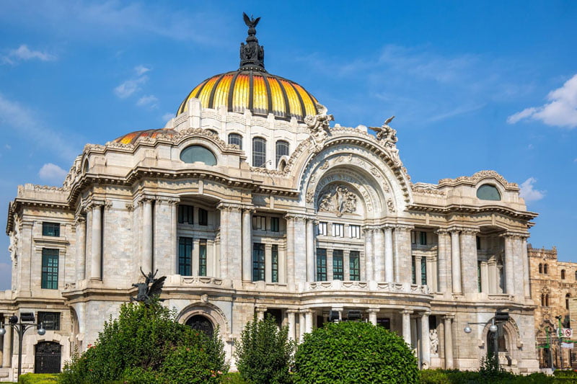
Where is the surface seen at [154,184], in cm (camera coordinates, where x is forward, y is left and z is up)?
(5638, 969, 57)

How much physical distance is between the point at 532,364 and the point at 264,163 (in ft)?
100

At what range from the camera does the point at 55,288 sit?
6550 centimetres

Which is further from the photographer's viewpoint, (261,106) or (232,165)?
(261,106)

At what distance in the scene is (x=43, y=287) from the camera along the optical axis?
6506 cm

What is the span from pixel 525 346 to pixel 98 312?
3791 centimetres

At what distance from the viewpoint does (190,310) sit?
5444 cm

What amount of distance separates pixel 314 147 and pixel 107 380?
34.3 meters

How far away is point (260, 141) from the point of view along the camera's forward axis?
74250 millimetres

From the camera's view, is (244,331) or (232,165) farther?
(232,165)

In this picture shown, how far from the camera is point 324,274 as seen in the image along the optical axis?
6662 centimetres

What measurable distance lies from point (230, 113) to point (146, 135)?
879 centimetres

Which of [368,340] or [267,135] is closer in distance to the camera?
[368,340]

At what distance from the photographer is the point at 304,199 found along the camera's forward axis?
210ft

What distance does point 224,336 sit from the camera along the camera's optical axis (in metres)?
55.5

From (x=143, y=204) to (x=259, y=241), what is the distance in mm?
11102

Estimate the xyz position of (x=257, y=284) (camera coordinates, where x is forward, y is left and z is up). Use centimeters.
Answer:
(6012, 242, -719)

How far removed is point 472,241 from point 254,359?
33.8m

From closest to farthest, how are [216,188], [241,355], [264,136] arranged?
[241,355], [216,188], [264,136]

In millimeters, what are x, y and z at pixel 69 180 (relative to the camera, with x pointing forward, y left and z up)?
(71000, 19965, 1053)

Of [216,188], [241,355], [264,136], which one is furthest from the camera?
[264,136]

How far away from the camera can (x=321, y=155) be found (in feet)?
214

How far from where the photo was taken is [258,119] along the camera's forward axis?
244 ft
